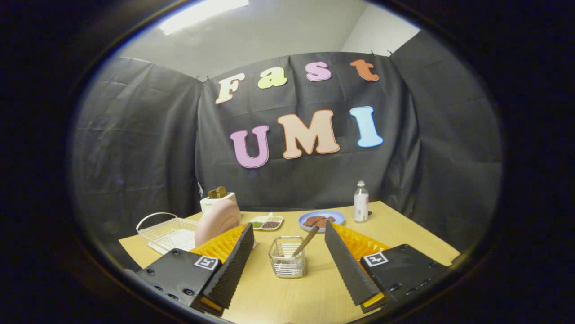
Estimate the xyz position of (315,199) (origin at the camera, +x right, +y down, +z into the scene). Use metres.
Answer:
(0.150, 0.227, 0.904)

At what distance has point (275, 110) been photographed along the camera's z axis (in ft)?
3.07

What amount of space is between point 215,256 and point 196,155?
3.927ft

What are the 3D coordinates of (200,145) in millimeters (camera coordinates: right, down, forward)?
(-732, -208, 1008)

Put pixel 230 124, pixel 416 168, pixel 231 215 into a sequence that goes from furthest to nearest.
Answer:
pixel 230 124, pixel 416 168, pixel 231 215

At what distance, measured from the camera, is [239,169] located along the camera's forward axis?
3.272 feet

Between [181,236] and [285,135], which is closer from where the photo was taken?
[181,236]

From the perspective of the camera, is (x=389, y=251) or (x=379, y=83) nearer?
(x=389, y=251)

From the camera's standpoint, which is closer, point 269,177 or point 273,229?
point 273,229

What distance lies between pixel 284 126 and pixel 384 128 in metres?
0.64

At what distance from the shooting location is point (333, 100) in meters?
0.84

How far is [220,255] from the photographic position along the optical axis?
0.253ft

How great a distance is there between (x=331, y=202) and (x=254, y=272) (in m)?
0.68

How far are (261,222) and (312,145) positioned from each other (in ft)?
1.91

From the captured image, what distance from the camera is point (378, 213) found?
55.8cm

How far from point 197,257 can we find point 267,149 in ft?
3.01

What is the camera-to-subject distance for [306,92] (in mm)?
886

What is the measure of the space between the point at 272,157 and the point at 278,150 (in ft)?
0.20

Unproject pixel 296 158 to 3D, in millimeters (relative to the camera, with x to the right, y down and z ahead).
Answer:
(33, -68, 911)

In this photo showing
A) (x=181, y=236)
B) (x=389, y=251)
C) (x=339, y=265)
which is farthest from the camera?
(x=181, y=236)

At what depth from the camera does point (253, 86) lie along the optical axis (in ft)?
3.20

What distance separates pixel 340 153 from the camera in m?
0.85

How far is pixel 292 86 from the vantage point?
0.91 meters
